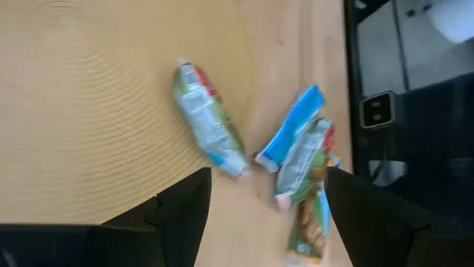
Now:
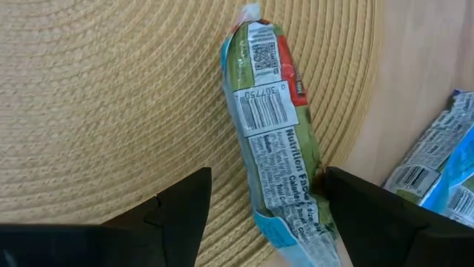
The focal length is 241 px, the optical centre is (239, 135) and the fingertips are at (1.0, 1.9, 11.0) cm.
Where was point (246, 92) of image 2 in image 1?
[187, 95]
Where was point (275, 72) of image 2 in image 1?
[197, 83]
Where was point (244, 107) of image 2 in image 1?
[186, 102]
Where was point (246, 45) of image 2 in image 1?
[183, 75]
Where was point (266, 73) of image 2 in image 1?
[193, 85]
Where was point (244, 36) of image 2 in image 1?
[181, 72]
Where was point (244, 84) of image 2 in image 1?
[185, 92]
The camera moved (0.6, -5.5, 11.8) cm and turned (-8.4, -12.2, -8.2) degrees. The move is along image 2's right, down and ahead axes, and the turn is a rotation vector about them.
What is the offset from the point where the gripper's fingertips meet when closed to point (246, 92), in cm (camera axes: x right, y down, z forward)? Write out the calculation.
Match in image 1: (187, 95)
Lens distortion: small
With the camera's turn undone = (187, 95) rotated by (8.4, 12.2, 8.2) degrees = (247, 55)
Shift in y = 55 - 92 = -37 px
Pixels from centre = 55 - 135 = -80 px
Depth = (focal length * move down - pixels from centre * move ahead) / shift = (241 * (-5.5) - (-80) * 11.8) / (-37) = (-1325.5 - (-944)) / (-37) = -381.5 / (-37) = 10.3 cm
Right of the camera = (x - centre x) * depth / focal length = (246 - 239) * 10.3 / 241 = 0.3 cm
Down from the camera = (y - centre y) * depth / focal length = (92 - 135) * 10.3 / 241 = -1.8 cm
Offset = (right, down, depth) - fingertips = (0.3, -1.8, 10.3) - (1.0, 1.9, 11.0) = (-0.7, -3.7, -0.7) cm
Is that point where the fingertips would close? no
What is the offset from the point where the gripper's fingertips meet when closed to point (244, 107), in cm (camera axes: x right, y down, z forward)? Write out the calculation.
Match in image 1: (186, 102)
Lens distortion: small
With the camera's turn undone = (186, 102) rotated by (8.4, 12.2, 8.2) degrees = (245, 62)
Shift in y = 62 - 107 = -45 px
Pixels from centre = 62 - 135 = -73 px
Depth = (focal length * move down - pixels from centre * move ahead) / shift = (241 * (-5.5) - (-73) * 11.8) / (-45) = (-1325.5 - (-861.4)) / (-45) = -464.1 / (-45) = 10.3 cm
Right of the camera = (x - centre x) * depth / focal length = (244 - 239) * 10.3 / 241 = 0.2 cm
Down from the camera = (y - centre y) * depth / focal length = (107 - 135) * 10.3 / 241 = -1.2 cm
Offset = (right, down, depth) - fingertips = (0.2, -1.2, 10.3) - (1.0, 1.9, 11.0) = (-0.8, -3.1, -0.7) cm
Is that point where the fingertips would close? no
